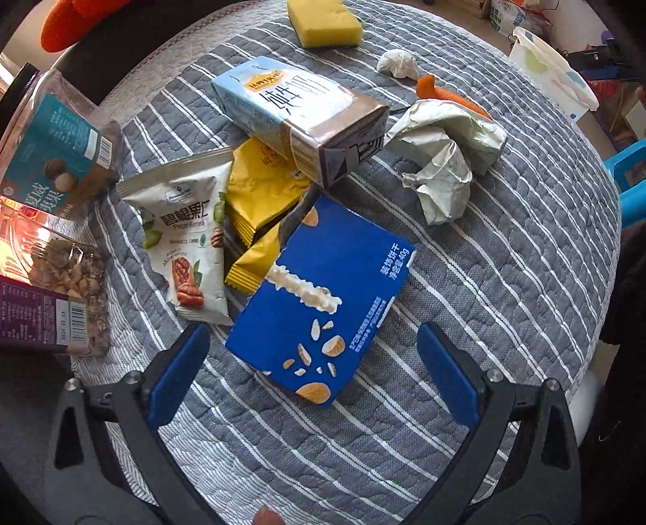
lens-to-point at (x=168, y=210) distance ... 5.1 inches
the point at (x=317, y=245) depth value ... 4.6 inches
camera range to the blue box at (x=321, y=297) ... 4.4 inches
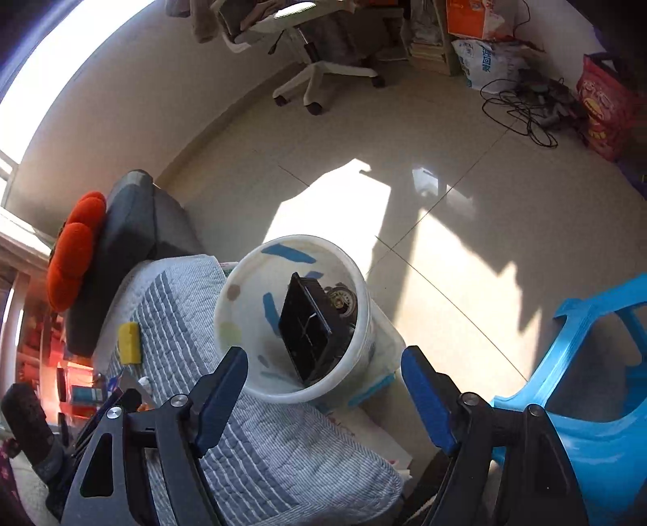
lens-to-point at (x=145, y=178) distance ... 29.5 inches
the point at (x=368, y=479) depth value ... 8.9 inches
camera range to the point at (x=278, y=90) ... 39.7 inches
